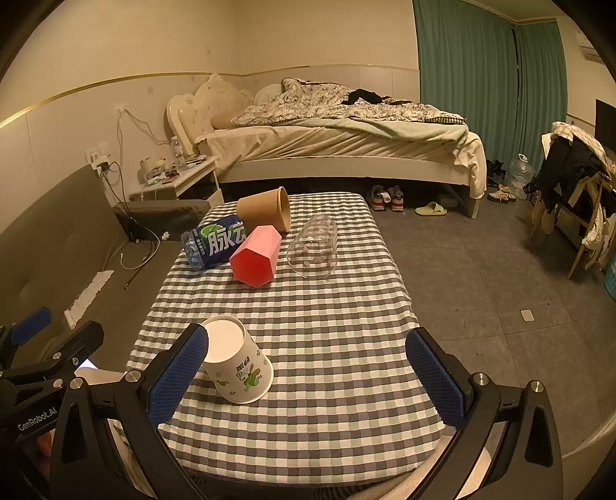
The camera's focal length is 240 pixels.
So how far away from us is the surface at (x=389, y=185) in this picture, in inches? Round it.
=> About 62 inches.
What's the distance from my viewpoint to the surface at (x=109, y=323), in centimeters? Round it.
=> It's about 53 centimeters away.
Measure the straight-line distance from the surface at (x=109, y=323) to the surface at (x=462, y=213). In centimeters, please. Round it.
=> My estimate is 206 centimeters.
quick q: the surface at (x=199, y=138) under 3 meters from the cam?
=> Yes
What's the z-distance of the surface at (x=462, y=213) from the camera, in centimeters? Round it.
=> 146 centimeters, roughly.
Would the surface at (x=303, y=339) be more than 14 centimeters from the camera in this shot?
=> Yes
